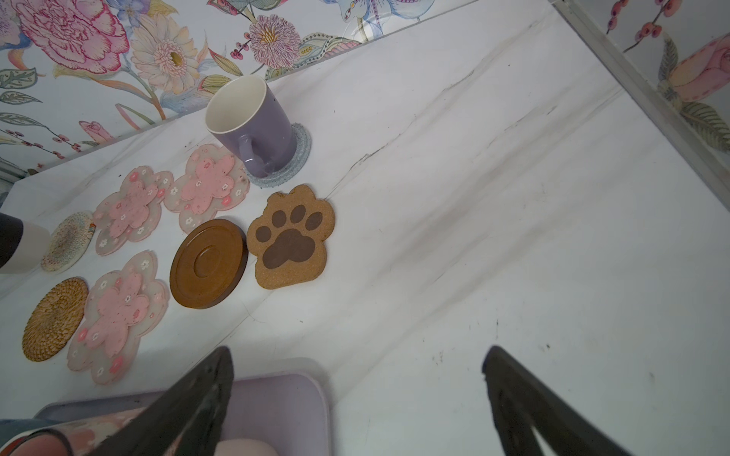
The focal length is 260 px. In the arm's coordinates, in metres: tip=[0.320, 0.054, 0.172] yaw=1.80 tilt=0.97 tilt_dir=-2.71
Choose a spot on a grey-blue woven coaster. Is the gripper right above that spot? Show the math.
Grey-blue woven coaster: pixel (290, 170)
Going straight down, the gripper lands at: (402, 357)
Offset right in the image ≈ -0.133 m
Offset up in the image ≈ 0.217 m
Image right, in the arm's axes = (cos(yaw), sin(yaw)) = (cos(1.80), sin(1.80)) = (-0.227, 0.974)
Image up, in the arm's axes = (-sin(yaw), cos(yaw)) = (-0.974, -0.227)
Move = offset right · image right + offset up · image up = -0.133 · (-0.227, 0.974) + 0.217 · (-0.974, -0.227) = (-0.181, -0.179) m
Goal = tip + move = (0.320, 0.054) + (-0.181, -0.179) = (0.139, -0.125) m
Distance to move = √((-0.181)² + (-0.179)²) = 0.255 m
Lined up (within 0.02 m)? 0.255 ≥ 0.02, so no
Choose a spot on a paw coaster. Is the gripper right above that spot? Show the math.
Paw coaster: pixel (287, 235)
Going straight down, the gripper lands at: (402, 357)
Offset right in the image ≈ -0.128 m
Offset up in the image ≈ 0.125 m
Image right, in the arm's axes = (cos(yaw), sin(yaw)) = (cos(1.80), sin(1.80)) = (-0.227, 0.974)
Image up, in the arm's axes = (-sin(yaw), cos(yaw)) = (-0.974, -0.227)
Move = offset right · image right + offset up · image up = -0.128 · (-0.227, 0.974) + 0.125 · (-0.974, -0.227) = (-0.093, -0.153) m
Goal = tip + move = (0.320, 0.054) + (-0.093, -0.153) = (0.227, -0.099) m
Distance to move = √((-0.093)² + (-0.153)²) = 0.179 m
Lined up (within 0.02 m)? 0.179 ≥ 0.02, so no
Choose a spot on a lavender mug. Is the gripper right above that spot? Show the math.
Lavender mug: pixel (237, 102)
Going straight down, the gripper lands at: (402, 357)
Offset right in the image ≈ -0.179 m
Offset up in the image ≈ 0.277 m
Image right, in the arm's axes = (cos(yaw), sin(yaw)) = (cos(1.80), sin(1.80)) = (-0.227, 0.974)
Image up, in the arm's axes = (-sin(yaw), cos(yaw)) = (-0.974, -0.227)
Move = offset right · image right + offset up · image up = -0.179 · (-0.227, 0.974) + 0.277 · (-0.974, -0.227) = (-0.229, -0.237) m
Goal = tip + move = (0.320, 0.054) + (-0.229, -0.237) = (0.091, -0.183) m
Distance to move = √((-0.229)² + (-0.237)²) = 0.330 m
Lined up (within 0.02 m)? 0.330 ≥ 0.02, so no
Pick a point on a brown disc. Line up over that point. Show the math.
Brown disc: pixel (211, 257)
Going straight down, the gripper lands at: (402, 357)
Offset right in the image ≈ -0.234 m
Offset up in the image ≈ 0.109 m
Image right, in the arm's axes = (cos(yaw), sin(yaw)) = (cos(1.80), sin(1.80)) = (-0.227, 0.974)
Image up, in the arm's axes = (-sin(yaw), cos(yaw)) = (-0.974, -0.227)
Move = offset right · image right + offset up · image up = -0.234 · (-0.227, 0.974) + 0.109 · (-0.974, -0.227) = (-0.053, -0.253) m
Goal = tip + move = (0.320, 0.054) + (-0.053, -0.253) = (0.267, -0.199) m
Distance to move = √((-0.053)² + (-0.253)²) = 0.258 m
Lined up before moving (within 0.02 m)? 0.258 ≥ 0.02, so no
